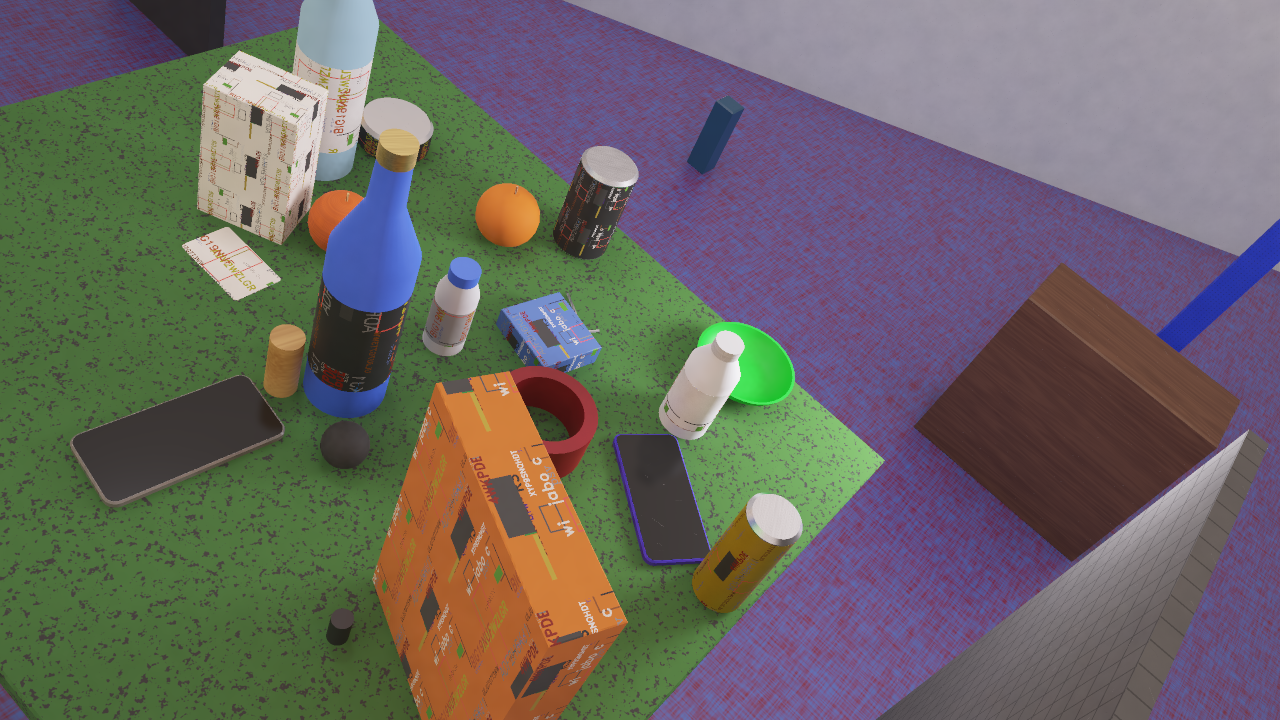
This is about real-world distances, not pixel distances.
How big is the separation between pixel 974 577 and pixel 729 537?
5.470 feet

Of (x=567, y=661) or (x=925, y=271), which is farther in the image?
(x=925, y=271)

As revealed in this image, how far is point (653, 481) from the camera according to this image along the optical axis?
104.7 cm

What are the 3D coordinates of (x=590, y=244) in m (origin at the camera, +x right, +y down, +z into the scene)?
(-0.056, -0.131, 1.206)

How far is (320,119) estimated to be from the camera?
3.399 feet

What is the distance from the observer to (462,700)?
74.2 cm

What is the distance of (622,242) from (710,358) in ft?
0.938

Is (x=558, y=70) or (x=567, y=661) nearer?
(x=567, y=661)

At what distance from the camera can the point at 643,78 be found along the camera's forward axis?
3249mm

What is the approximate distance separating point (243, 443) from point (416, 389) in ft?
0.570

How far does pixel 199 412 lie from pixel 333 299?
17.0 cm

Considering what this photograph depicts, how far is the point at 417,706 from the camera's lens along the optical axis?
2.734 ft

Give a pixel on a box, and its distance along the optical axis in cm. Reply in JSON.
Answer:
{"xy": [491, 566], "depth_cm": 66.1}

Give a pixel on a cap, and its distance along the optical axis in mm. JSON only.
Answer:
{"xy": [339, 626], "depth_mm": 824}

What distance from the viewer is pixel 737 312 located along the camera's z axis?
8.891 ft

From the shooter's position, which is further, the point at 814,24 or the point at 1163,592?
the point at 814,24

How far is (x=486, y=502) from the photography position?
65.3cm

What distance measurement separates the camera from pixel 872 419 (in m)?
2.628

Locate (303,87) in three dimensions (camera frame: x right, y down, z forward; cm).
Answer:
(-32.1, -26.0, 101.1)
